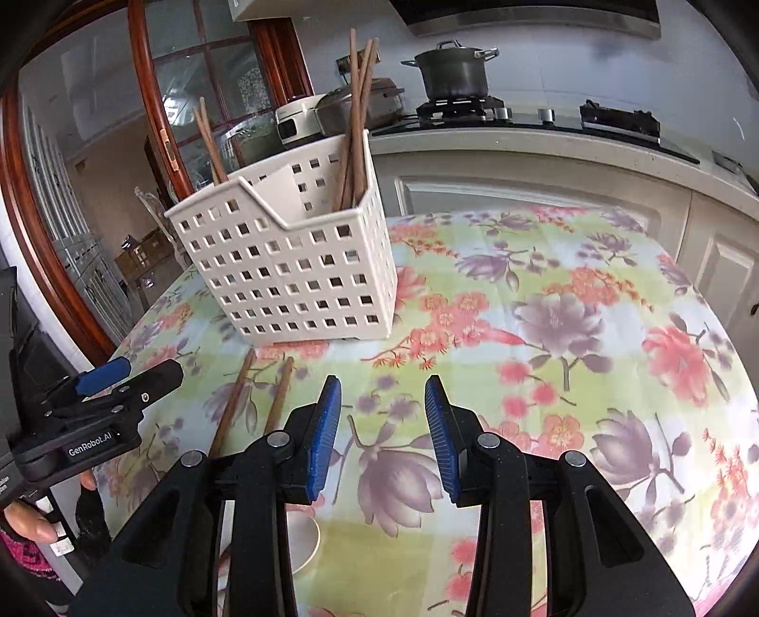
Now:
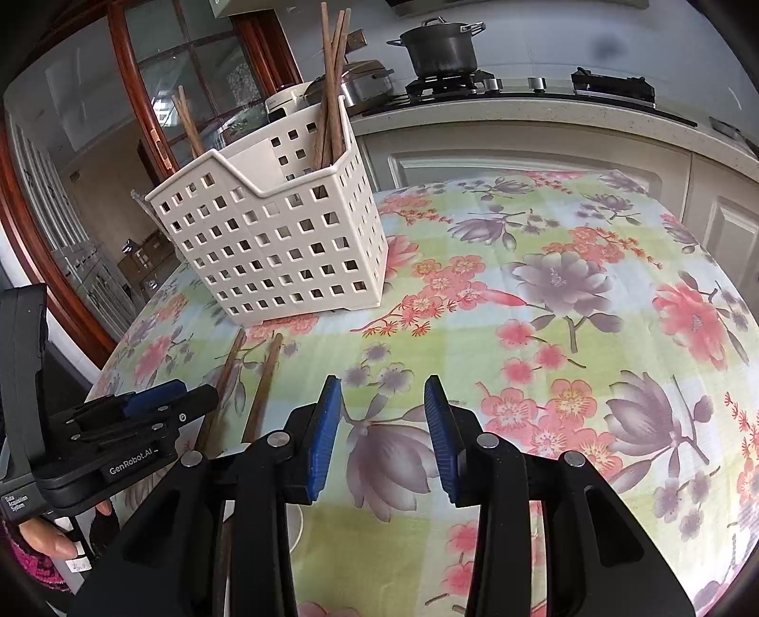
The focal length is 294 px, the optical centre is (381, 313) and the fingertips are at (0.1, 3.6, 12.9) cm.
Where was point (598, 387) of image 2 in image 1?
[586, 423]
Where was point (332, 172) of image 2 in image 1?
[357, 213]
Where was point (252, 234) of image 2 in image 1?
[272, 262]
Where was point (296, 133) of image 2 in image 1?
[317, 162]
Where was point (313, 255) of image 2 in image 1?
[330, 287]
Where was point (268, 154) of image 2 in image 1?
[289, 180]
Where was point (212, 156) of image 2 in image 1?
[239, 184]
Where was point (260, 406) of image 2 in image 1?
[272, 427]
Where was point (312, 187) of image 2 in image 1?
[336, 226]
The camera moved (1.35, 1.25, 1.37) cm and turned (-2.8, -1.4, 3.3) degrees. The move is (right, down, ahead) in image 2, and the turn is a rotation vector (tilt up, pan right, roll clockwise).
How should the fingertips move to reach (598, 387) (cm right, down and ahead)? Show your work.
Match in image 1: (586, 423)
Lens distortion: too large to triangulate
Depth by eye ≈ 12.2 cm
Right of the camera ≈ 11.7 cm
Down from the camera ≈ 4.0 cm
Offset = (right, down, depth) - fingertips = (11.7, 4.0, 12.2) - (0.1, 3.6, 12.9) = (11.6, 0.4, -0.7) cm
Between the fingers? no
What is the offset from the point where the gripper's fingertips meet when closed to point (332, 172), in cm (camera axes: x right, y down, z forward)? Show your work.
Match in image 1: (357, 213)
Lens distortion: too large to triangulate
Depth by eye ≈ 14.4 cm
Right of the camera ≈ -2.7 cm
Down from the camera ≈ -7.7 cm
Offset = (right, down, depth) - fingertips = (-2.7, -7.7, 14.4) - (0.1, 3.6, 12.9) = (-2.8, -11.3, 1.5) cm
Between the fingers? no
